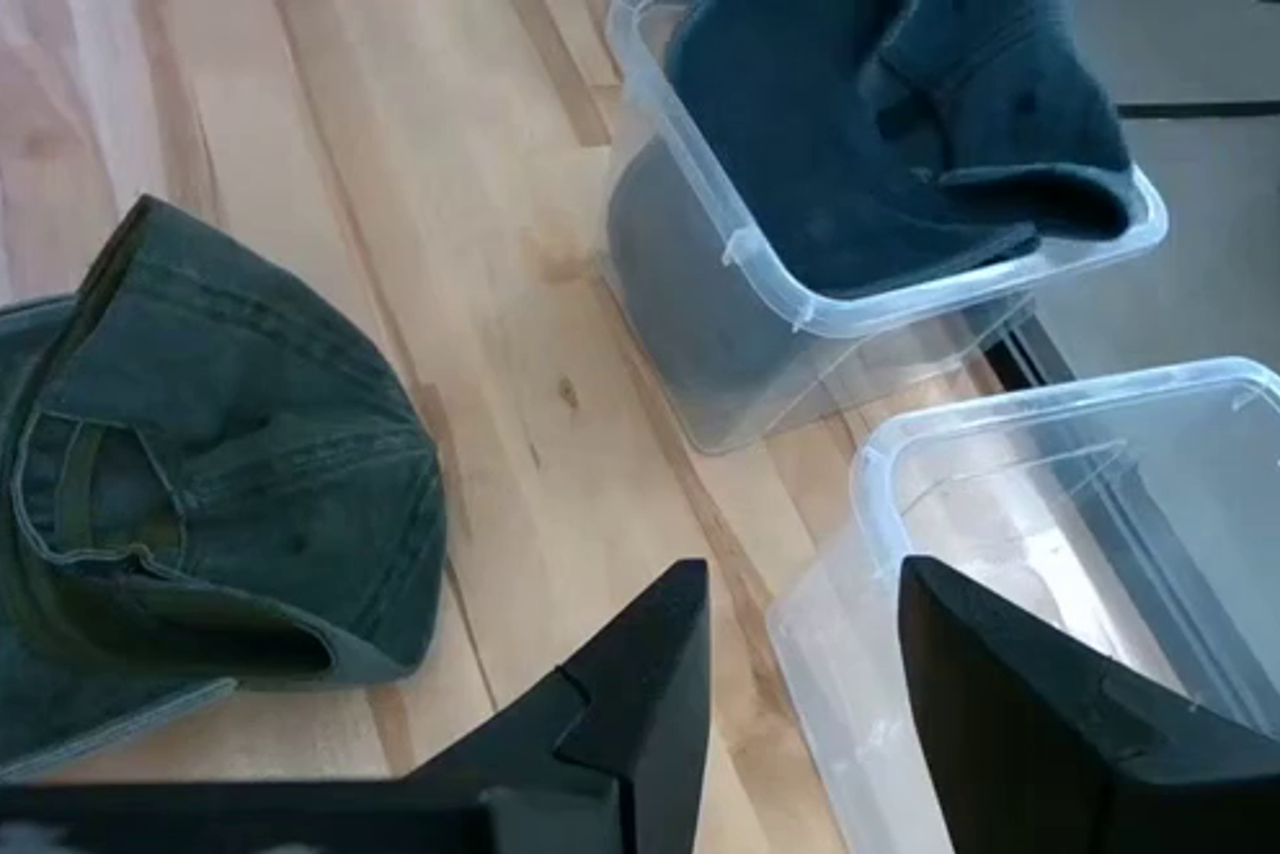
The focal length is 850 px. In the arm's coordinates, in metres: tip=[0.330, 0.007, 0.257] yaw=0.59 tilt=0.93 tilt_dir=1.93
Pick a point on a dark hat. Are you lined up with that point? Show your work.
Dark hat: at (187, 517)
Spot straight below the gripper: (570, 842)
Gap right in the picture ≈ -0.164 m
Gap up in the picture ≈ 0.107 m
Picture right, in the arm's axes = (cos(yaw), sin(yaw)) = (cos(0.59), sin(0.59)) = (0.831, 0.556)
Picture up, in the arm's axes = (-sin(yaw), cos(yaw)) = (-0.556, 0.831)
Move = gap right × picture right + gap up × picture up = -0.164 × (0.831, 0.556) + 0.107 × (-0.556, 0.831) = (-0.196, -0.002) m
New position = tip + move = (0.330, 0.007) + (-0.196, -0.002) = (0.134, 0.005) m
Distance to move = √((-0.196)² + (-0.002)²) = 0.196 m
Lined up (within 0.02 m)? 0.196 ≥ 0.02, so no
